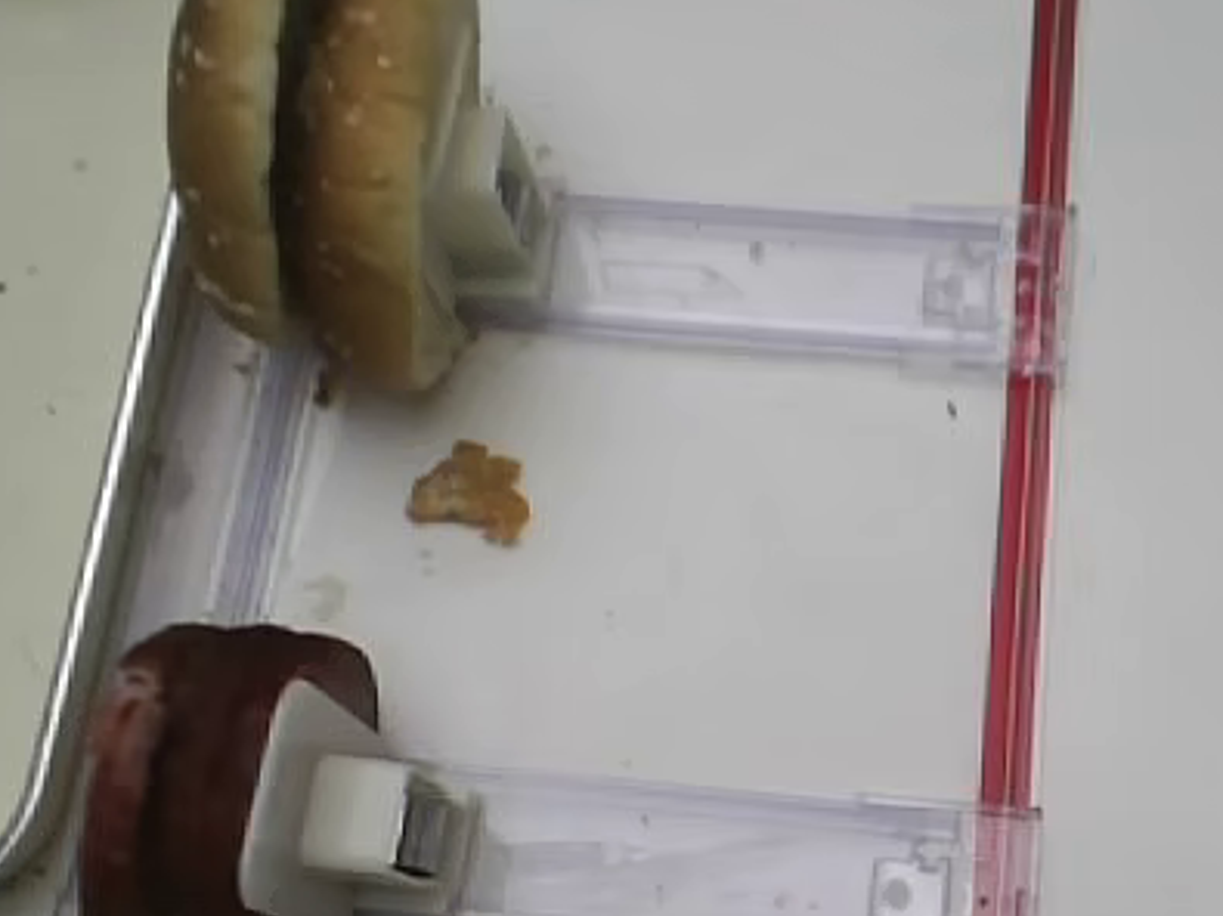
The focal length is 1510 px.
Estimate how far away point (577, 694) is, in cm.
31.3
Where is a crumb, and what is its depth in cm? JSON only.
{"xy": [465, 493], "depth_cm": 32.6}
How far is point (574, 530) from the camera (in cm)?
32.3
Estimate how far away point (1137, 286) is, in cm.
33.5
